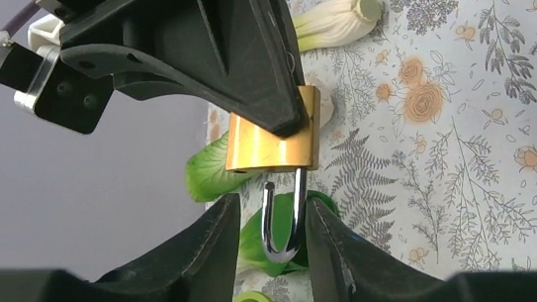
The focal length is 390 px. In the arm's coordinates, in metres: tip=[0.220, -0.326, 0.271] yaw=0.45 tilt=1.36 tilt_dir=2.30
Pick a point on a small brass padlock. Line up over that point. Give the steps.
Small brass padlock: pixel (256, 149)
Where the gripper would land: (533, 250)
Gap right in the picture ≈ 0.006 m, after correcting for the viewing angle (in raw pixels, the point is left of the landing spot)
Gap up in the picture ≈ 0.018 m
Picture right, in the arm's axes = (cos(yaw), sin(yaw)) = (cos(0.45), sin(0.45)) = (0.900, 0.435)
Picture up, in the arm's axes = (-sin(yaw), cos(yaw)) = (-0.435, 0.900)
Move = gap right × picture right + gap up × picture up = 0.006 × (0.900, 0.435) + 0.018 × (-0.435, 0.900) = (-0.002, 0.019) m
Goal = tip + move = (0.220, -0.326) + (-0.002, 0.019) = (0.218, -0.307) m
Distance to move = √((-0.002)² + 0.019²) = 0.019 m
Lined up already (within 0.02 m)? 0.019 < 0.02, so yes
